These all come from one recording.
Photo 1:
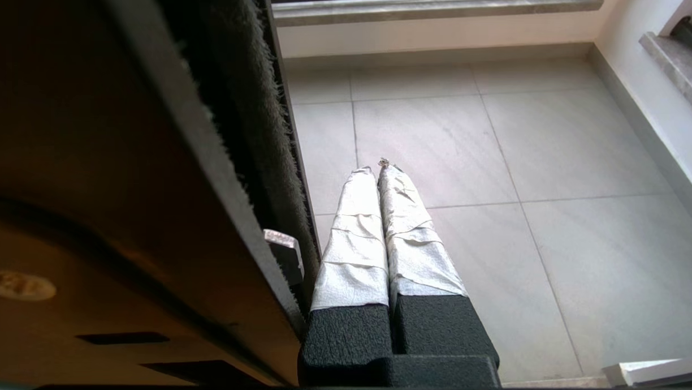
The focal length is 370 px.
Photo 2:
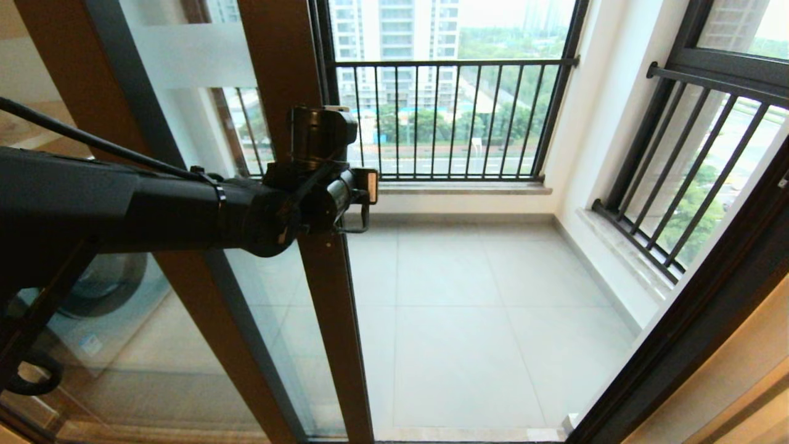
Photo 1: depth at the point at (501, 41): 1.69m
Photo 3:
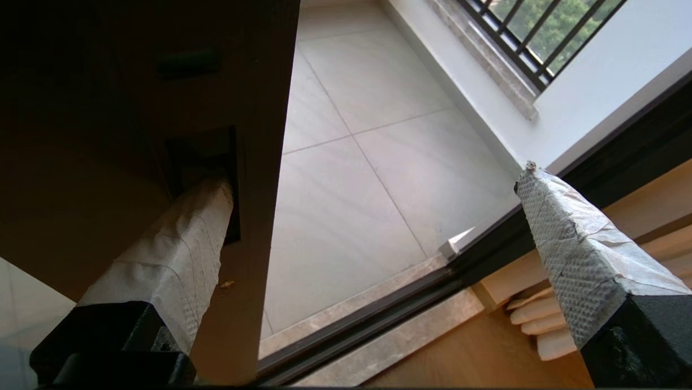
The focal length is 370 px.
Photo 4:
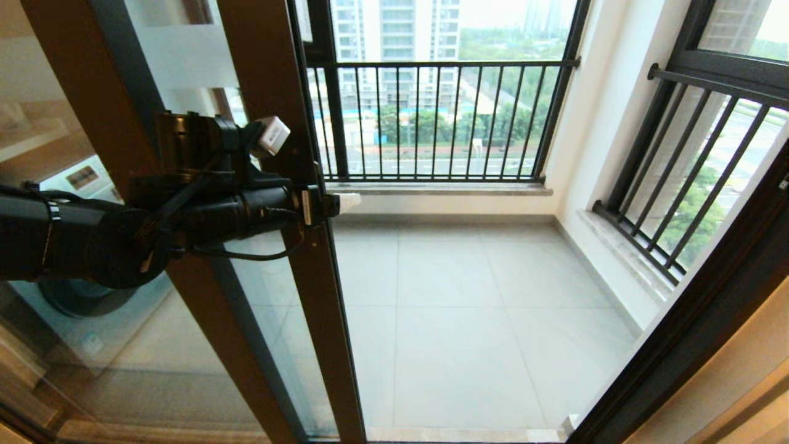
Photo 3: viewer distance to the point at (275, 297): 1.15m
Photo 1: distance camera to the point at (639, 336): 1.09m
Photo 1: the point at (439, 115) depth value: 1.59m
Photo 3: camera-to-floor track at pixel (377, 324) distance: 1.15m
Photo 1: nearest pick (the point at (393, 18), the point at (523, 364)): the point at (523, 364)
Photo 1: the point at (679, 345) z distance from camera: 1.07m
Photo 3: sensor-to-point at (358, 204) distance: 1.37m
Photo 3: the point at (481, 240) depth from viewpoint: 1.12m
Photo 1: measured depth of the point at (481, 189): 1.38m
